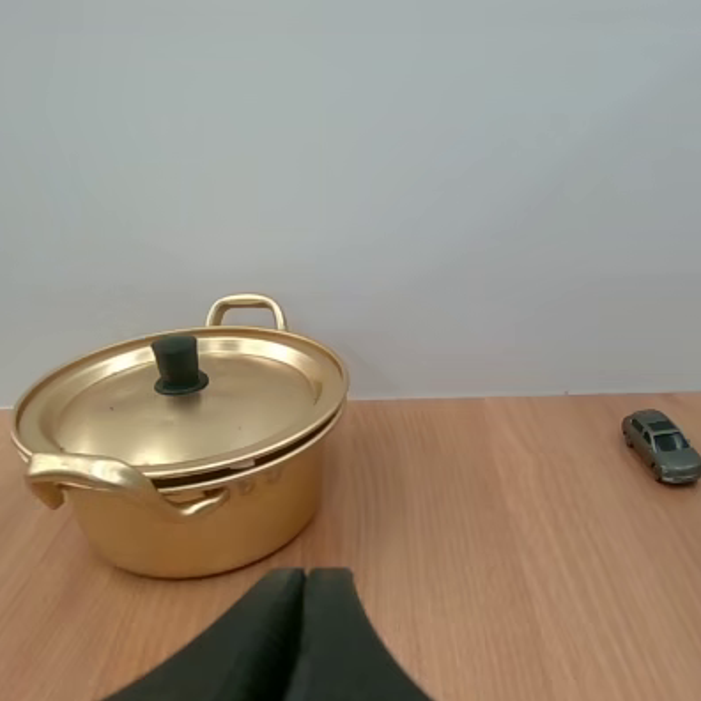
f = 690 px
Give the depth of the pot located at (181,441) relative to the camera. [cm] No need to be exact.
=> About 31 cm from the camera.
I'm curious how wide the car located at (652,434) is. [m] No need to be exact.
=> It measures about 0.03 m.
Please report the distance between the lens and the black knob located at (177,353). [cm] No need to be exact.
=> Estimated at 34 cm.
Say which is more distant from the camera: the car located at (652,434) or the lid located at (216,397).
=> The car is further.
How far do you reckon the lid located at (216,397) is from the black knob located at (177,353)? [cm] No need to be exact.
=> approx 3 cm
